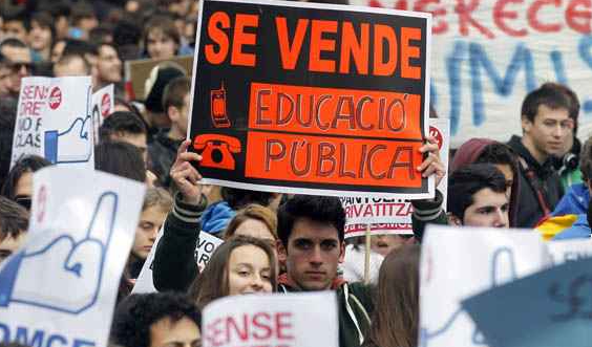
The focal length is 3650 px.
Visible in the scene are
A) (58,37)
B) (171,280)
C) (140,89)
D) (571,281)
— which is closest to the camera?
(571,281)

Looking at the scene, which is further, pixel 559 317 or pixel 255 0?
pixel 255 0

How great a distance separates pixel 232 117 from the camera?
46.0 ft

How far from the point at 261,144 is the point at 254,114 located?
0.43 ft

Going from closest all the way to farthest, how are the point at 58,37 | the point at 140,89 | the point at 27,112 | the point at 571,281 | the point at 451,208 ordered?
the point at 571,281
the point at 451,208
the point at 27,112
the point at 140,89
the point at 58,37

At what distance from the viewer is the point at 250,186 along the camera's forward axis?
45.6ft

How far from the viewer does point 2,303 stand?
32.2ft

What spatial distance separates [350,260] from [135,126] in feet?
9.99

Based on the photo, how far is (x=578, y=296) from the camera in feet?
30.0

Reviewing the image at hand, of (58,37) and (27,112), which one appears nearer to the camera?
(27,112)

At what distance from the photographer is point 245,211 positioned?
15473mm

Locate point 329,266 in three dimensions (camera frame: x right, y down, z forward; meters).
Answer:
(0.13, 0.35, 13.79)

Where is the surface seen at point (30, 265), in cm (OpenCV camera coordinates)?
(-71, 25, 982)

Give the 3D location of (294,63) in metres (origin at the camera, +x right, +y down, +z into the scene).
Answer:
(-0.01, -0.43, 14.16)

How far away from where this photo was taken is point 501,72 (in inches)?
828

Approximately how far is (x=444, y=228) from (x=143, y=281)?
5.74 meters

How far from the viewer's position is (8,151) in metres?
19.6

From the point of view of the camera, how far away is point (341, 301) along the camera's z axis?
44.4ft

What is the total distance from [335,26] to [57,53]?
61.6 feet

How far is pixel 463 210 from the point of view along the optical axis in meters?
16.2

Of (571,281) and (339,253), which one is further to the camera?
(339,253)

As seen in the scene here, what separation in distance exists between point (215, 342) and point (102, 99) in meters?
12.3

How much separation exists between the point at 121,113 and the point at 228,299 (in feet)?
35.9
